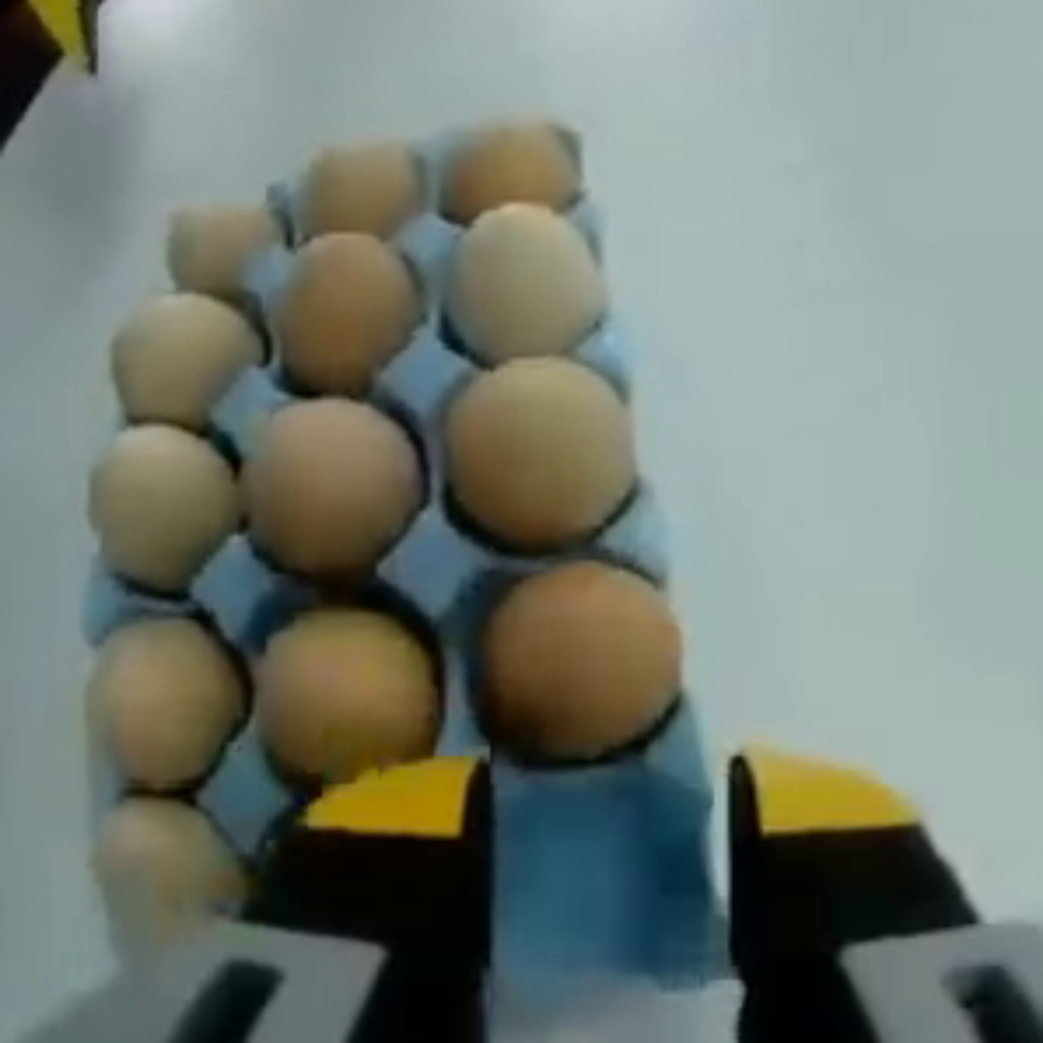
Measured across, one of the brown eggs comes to 3.8 centimeters.
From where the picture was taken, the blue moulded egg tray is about 11.9 centimeters away.
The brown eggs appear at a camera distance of 14.1 centimeters.
